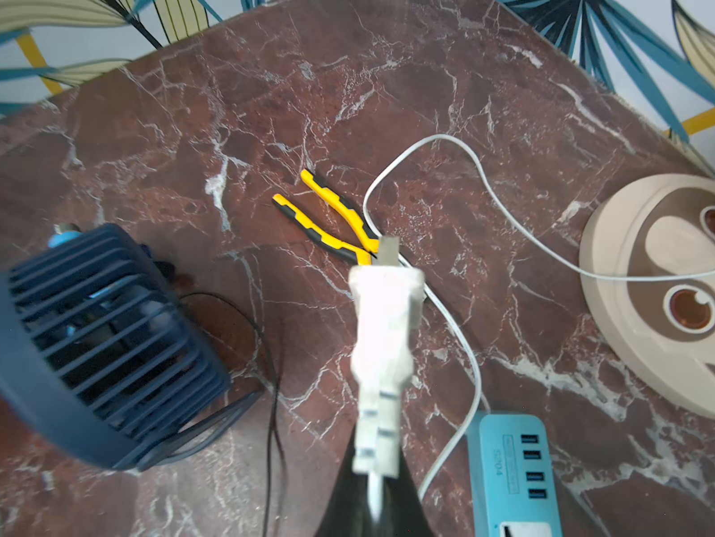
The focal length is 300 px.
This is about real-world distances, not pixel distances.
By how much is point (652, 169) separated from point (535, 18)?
0.865 feet

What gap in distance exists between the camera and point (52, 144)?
13.98 inches

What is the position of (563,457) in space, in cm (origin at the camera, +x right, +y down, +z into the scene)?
(16.6, 14.1, 23.6)

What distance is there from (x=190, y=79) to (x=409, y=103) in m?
0.274

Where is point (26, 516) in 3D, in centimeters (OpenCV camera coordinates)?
(-24.7, 17.3, 24.0)

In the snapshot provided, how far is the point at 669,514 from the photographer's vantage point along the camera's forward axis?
0.725ft

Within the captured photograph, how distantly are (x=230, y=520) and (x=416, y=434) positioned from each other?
152 mm

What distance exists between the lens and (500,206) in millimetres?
303

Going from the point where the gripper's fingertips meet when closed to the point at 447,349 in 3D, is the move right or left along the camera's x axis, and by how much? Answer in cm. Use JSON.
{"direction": "right", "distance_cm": 7.6}

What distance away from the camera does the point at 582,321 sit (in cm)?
27.0

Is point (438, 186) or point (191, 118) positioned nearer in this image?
point (438, 186)

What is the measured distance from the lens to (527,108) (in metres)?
0.353

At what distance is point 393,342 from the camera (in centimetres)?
7.3

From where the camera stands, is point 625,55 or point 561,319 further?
point 625,55

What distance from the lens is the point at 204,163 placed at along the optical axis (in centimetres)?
34.1

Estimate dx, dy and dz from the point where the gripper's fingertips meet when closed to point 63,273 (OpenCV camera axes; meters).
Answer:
(-0.155, -0.047, 0.065)

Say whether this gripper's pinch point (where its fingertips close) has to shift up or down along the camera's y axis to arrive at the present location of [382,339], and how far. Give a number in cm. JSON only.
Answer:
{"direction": "up", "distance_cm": 3.3}

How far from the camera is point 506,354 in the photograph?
0.863 ft

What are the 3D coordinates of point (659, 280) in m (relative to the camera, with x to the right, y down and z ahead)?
(0.264, 0.010, 0.251)

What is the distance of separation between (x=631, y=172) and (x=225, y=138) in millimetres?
459

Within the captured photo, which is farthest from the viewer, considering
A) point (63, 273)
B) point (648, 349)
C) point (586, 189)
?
point (586, 189)

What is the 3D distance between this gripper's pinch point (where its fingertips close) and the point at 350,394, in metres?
0.170

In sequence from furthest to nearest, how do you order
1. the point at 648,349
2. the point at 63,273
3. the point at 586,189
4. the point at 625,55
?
the point at 625,55 > the point at 586,189 > the point at 648,349 > the point at 63,273

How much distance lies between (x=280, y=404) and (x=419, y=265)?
6.68 inches

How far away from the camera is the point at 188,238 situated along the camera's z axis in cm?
31.1

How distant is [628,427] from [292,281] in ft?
1.022

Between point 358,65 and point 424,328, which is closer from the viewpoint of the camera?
point 424,328
